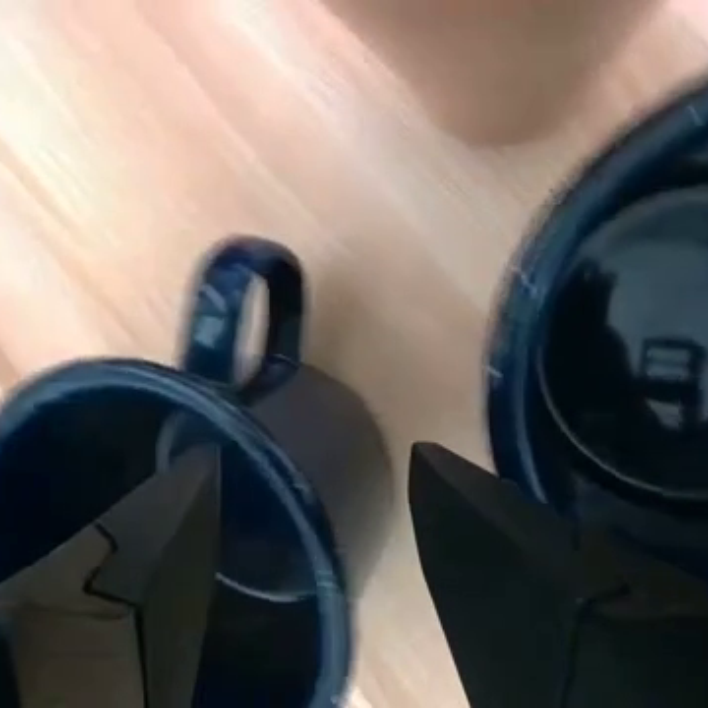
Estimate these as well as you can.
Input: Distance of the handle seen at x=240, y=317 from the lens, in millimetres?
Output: Roughly 152 mm from the viewpoint.
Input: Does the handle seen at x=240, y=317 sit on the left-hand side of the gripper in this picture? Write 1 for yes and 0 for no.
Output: 1
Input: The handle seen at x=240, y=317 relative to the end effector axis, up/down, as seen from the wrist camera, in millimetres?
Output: 11 mm up in the wrist view.
